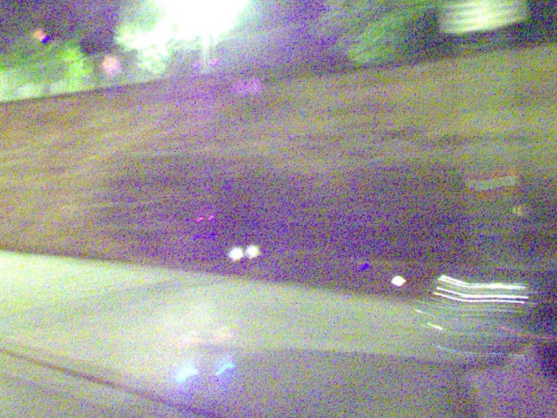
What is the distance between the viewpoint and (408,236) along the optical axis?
7.70 metres

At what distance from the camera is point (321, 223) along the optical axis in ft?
26.9

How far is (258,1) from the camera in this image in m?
21.1

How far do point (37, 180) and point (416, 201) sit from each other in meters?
5.97

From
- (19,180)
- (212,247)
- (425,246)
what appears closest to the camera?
(425,246)

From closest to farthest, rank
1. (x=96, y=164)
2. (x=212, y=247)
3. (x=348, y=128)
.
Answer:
(x=348, y=128), (x=212, y=247), (x=96, y=164)

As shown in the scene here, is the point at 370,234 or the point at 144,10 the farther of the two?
the point at 144,10

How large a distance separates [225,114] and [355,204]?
2.08 meters

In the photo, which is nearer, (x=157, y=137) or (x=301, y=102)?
(x=301, y=102)

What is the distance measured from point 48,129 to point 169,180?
99.0 inches

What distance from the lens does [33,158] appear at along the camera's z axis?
10560 mm

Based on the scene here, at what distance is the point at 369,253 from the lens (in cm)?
791

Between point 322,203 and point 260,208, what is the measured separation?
2.70 ft

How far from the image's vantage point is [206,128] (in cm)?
902

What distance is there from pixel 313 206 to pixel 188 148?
200 centimetres

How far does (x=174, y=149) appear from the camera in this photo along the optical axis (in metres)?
9.31

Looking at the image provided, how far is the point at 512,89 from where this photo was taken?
7.16 m

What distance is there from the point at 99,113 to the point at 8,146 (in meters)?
2.00

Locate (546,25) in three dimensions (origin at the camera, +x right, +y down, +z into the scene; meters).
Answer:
(3.08, -2.07, 8.35)

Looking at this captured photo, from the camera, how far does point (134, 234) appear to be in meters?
9.65

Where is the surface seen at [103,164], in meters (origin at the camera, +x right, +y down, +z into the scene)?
(-2.54, -0.62, 9.89)

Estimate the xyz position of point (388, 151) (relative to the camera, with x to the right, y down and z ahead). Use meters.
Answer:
(1.19, -0.62, 7.83)

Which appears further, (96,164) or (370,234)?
(96,164)
